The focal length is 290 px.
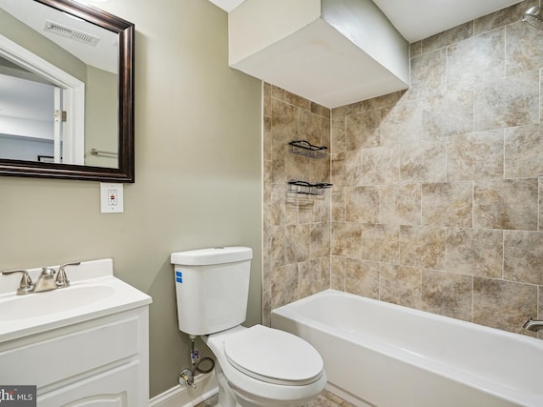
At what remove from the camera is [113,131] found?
1.38 m

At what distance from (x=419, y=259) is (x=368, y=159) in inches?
33.9

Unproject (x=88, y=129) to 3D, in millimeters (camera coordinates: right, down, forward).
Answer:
(-827, -336, 1318)

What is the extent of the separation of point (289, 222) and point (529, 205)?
1475 millimetres

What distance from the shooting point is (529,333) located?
5.39ft

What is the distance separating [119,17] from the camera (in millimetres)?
1399

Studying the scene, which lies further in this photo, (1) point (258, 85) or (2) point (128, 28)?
(1) point (258, 85)

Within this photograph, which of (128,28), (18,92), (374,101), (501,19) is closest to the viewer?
(18,92)

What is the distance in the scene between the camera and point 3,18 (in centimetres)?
114

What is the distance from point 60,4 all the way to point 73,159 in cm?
66

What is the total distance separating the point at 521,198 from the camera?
1655mm

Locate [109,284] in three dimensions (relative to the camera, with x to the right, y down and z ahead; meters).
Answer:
(-0.70, 0.35, 1.25)

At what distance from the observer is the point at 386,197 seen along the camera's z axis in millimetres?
2250

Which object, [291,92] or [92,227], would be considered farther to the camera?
[291,92]

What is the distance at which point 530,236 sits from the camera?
5.34 ft

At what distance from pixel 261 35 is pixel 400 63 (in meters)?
1.02

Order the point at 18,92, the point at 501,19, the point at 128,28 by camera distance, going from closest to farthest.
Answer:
1. the point at 18,92
2. the point at 128,28
3. the point at 501,19

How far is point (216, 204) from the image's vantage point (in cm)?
181

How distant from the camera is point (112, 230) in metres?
1.40

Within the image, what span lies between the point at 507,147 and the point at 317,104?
1.37 metres

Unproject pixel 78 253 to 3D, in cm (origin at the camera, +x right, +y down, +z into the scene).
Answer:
(-86, 22, 130)

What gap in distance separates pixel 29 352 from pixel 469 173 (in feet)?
7.51
